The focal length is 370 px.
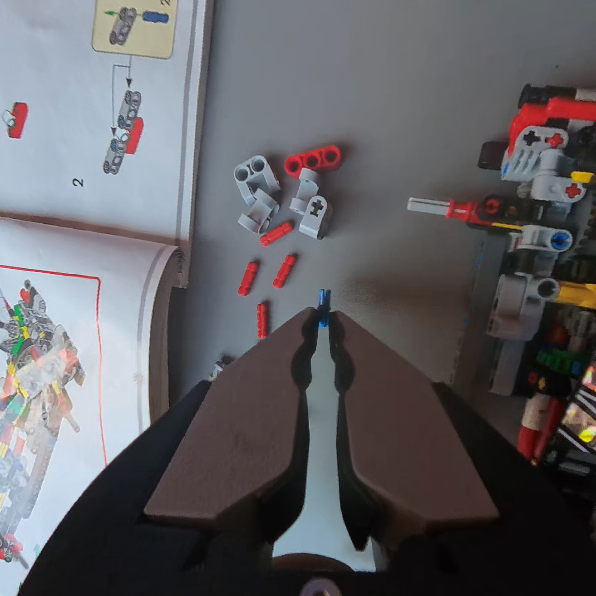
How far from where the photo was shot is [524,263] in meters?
0.12

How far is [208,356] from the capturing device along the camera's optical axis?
17.9cm

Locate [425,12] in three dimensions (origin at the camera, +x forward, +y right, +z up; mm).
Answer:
(158, 51, 109)

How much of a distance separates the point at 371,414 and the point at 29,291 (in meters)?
0.17

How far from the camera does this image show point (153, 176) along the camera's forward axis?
180 mm

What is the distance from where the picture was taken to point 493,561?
0.165 ft

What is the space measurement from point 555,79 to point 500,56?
23 millimetres

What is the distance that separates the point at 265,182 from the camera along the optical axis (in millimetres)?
170

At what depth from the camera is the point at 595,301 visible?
0.387ft

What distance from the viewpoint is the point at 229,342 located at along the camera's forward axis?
0.18 metres

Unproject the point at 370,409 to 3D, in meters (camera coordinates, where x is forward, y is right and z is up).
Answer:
(0.083, 0.017, -0.027)

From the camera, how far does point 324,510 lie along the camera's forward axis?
165mm

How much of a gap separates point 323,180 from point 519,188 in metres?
0.08

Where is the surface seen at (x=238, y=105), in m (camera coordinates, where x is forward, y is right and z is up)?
(0.176, -0.024, 0.081)

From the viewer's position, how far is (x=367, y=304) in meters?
0.16
